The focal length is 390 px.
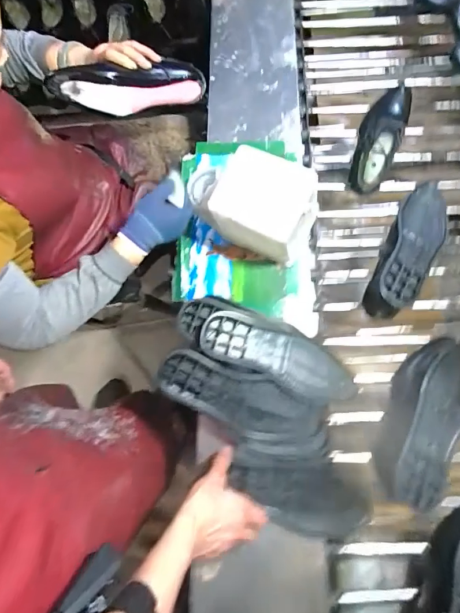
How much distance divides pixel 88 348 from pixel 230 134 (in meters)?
1.075

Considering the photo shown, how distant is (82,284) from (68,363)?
1.020 metres

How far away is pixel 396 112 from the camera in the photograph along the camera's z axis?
2.511 ft

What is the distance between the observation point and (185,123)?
1.096 meters

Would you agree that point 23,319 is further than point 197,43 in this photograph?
No

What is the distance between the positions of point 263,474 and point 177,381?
20.8 cm

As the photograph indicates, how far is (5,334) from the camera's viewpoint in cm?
64.9

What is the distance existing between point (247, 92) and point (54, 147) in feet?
1.522

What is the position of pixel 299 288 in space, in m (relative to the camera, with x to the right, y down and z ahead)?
(0.145, -0.045, 0.787)

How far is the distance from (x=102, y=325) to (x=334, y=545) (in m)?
1.093

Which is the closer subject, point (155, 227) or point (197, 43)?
point (155, 227)

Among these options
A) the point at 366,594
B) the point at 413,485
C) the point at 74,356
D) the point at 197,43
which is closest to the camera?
the point at 413,485

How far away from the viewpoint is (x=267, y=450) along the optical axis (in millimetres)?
717

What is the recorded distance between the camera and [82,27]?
108.3cm

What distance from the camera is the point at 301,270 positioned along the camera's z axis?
30.77 inches

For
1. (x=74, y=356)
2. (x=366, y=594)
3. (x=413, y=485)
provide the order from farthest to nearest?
(x=74, y=356), (x=366, y=594), (x=413, y=485)

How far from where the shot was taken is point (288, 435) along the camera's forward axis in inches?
27.94

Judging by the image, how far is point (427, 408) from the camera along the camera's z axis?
655mm

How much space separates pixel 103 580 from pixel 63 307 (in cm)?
36.2

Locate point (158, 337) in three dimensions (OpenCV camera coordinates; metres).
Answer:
(-0.263, 0.093, 1.598)

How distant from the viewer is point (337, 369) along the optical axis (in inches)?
28.61

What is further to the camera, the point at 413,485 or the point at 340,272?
the point at 340,272

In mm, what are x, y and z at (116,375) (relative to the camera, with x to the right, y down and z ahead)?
(-408, 224, 1601)
